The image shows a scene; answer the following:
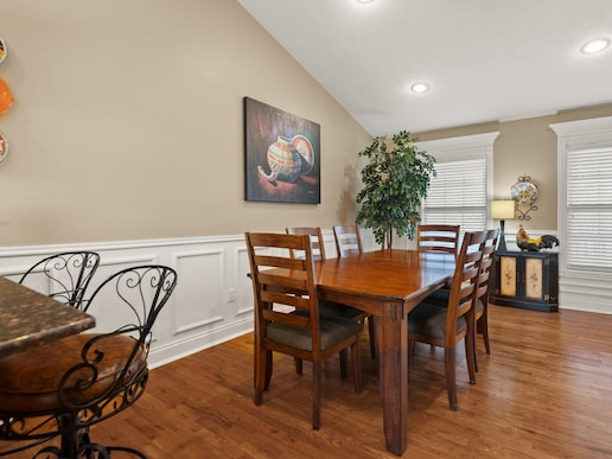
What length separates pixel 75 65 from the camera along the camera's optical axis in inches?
87.4

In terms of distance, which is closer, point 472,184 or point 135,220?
point 135,220

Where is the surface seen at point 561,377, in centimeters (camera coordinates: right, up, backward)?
(167, -97, -238)

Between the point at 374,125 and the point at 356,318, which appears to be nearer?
the point at 356,318

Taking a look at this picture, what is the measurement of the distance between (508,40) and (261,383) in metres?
3.36

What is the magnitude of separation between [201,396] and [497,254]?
3.57 m

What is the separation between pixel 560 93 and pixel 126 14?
4.11 m

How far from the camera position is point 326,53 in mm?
3643

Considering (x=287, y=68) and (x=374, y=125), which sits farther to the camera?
(x=374, y=125)

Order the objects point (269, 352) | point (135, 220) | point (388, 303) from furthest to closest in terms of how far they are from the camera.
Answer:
point (135, 220), point (269, 352), point (388, 303)

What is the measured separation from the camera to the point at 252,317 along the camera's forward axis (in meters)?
3.44

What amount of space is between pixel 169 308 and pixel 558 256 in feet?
13.2

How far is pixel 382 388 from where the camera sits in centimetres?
170

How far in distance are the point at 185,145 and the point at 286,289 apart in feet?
5.15

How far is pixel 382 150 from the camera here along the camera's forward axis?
4447 millimetres

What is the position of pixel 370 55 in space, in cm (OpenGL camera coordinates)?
(63, 171, -352)

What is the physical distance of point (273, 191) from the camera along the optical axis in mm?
3598

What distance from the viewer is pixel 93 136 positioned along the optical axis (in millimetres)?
2315

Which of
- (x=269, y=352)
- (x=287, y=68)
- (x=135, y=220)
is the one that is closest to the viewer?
(x=269, y=352)

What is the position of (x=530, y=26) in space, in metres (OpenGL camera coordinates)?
(1.82, 1.64, -2.90)

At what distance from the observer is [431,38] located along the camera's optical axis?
3.20m

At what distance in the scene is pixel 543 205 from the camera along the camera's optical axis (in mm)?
4282

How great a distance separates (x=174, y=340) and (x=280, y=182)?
1773 mm
